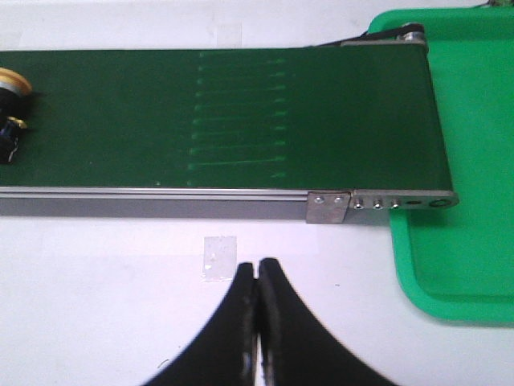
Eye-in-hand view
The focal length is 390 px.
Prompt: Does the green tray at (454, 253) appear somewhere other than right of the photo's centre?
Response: No.

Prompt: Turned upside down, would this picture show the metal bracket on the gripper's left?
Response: Yes.

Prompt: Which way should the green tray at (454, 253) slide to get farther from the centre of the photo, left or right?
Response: Right.

